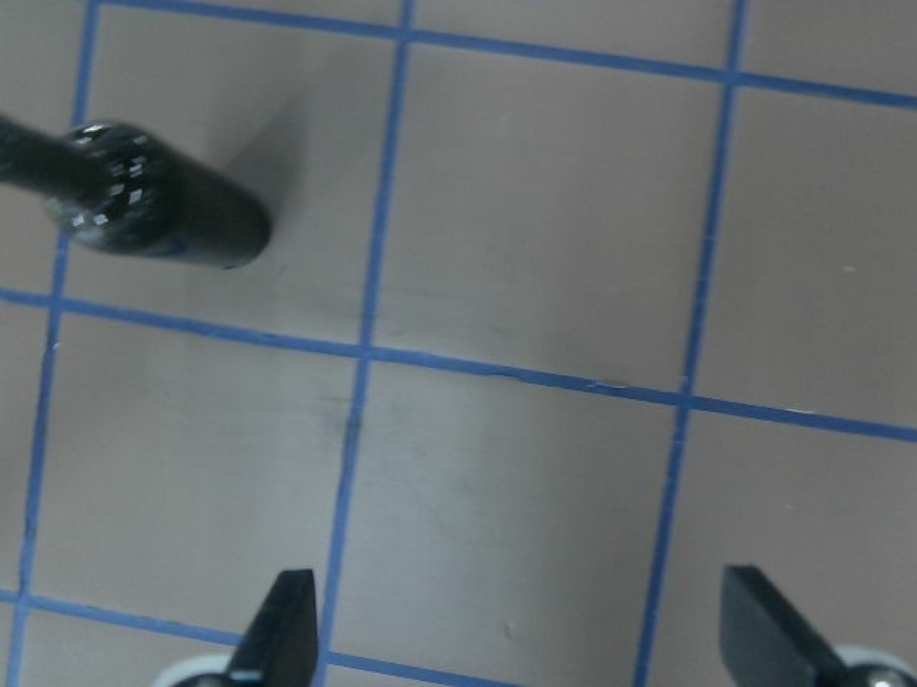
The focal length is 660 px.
1. How far does the hand have to reach forward to get level with the bottle at (125,196) in millimeters? Digits only.
186
2. tell me up or down in the wrist image to point at the bottle at (125,196)
up
3. how much do we shift the wrist sideways to center the fingers on the bottle at (125,196)
Use millimeters. Digits only. Use signs: + is right.
-183
